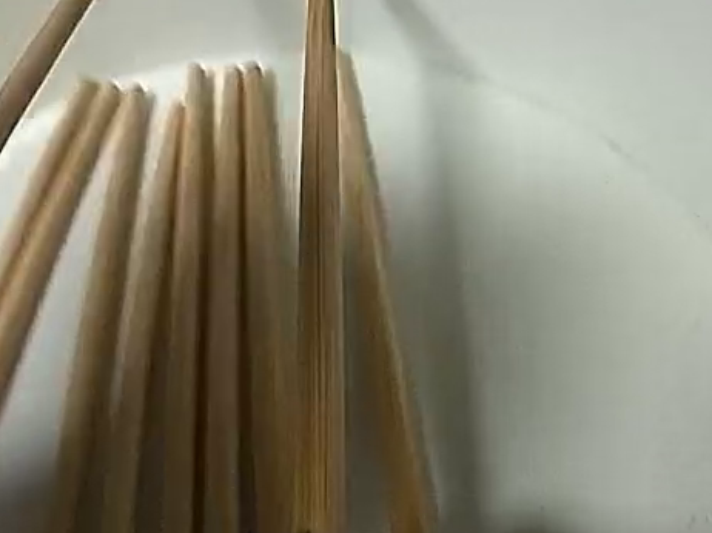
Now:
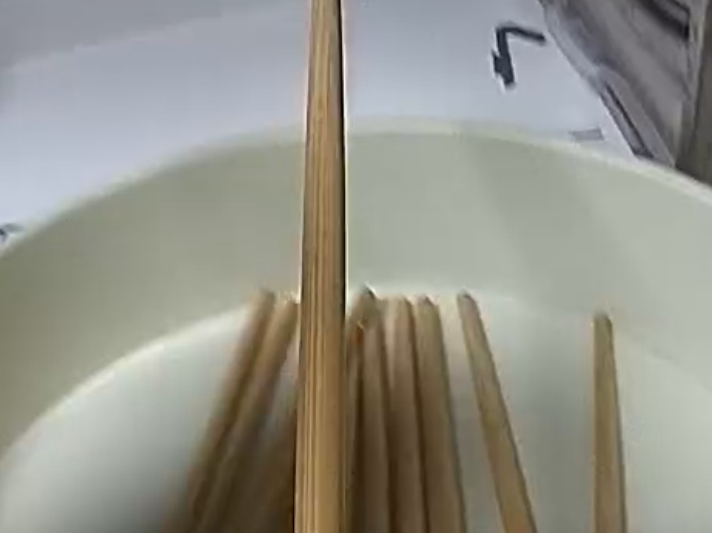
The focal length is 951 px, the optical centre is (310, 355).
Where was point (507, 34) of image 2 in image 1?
out of view
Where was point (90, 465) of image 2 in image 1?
out of view
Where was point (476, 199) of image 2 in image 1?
out of view
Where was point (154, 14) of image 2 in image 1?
out of view
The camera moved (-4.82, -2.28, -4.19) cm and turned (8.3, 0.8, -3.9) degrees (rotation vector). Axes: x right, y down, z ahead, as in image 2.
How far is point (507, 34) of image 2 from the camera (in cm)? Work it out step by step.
In image 1: out of view, so can't triangulate
Depth: about 42.0 cm
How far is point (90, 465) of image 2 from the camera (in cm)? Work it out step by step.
In image 1: out of view, so can't triangulate
Depth: about 27.6 cm
